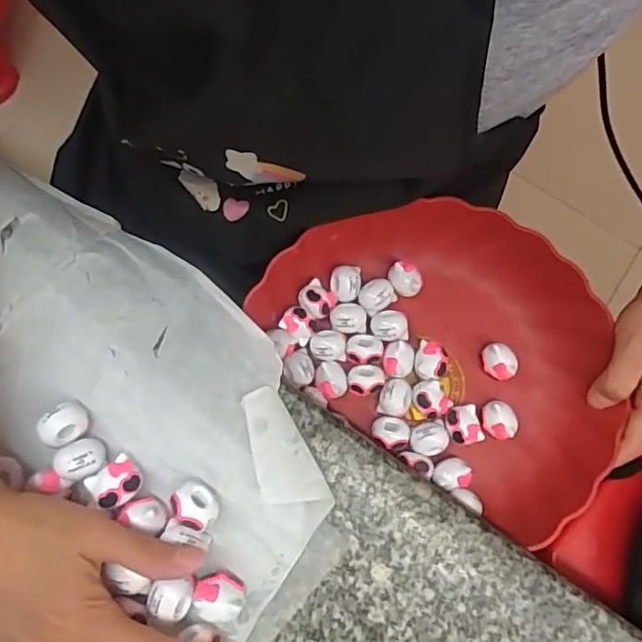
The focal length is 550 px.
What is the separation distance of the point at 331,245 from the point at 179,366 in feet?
0.46

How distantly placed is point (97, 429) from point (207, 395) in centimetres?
6.4

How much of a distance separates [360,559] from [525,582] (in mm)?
89

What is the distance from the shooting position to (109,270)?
0.32m

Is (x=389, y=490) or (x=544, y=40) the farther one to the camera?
(x=389, y=490)

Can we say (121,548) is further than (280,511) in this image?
No

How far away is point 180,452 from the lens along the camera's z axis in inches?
11.90

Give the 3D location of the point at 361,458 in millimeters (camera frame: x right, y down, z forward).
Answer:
(22, 77, 305)

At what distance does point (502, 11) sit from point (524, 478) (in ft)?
0.91

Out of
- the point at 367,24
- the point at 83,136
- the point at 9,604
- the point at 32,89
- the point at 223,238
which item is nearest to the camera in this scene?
the point at 367,24

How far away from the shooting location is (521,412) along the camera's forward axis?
1.239 ft

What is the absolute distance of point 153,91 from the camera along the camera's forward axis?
0.869 feet

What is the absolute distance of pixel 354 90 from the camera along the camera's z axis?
236mm

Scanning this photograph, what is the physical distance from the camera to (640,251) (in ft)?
3.72

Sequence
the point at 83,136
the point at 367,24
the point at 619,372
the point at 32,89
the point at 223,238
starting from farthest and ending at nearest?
the point at 32,89 > the point at 83,136 > the point at 223,238 > the point at 619,372 > the point at 367,24

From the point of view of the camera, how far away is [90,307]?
32.0cm

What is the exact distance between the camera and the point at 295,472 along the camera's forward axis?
0.957 ft

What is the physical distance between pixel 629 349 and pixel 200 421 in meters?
0.26

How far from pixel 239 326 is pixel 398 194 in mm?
131

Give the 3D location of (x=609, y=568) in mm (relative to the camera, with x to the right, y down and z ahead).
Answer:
(280, 241, 530)

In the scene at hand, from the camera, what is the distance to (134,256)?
1.081 feet

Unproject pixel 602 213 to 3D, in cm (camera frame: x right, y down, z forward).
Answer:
(61.1, -23.3, 118.4)
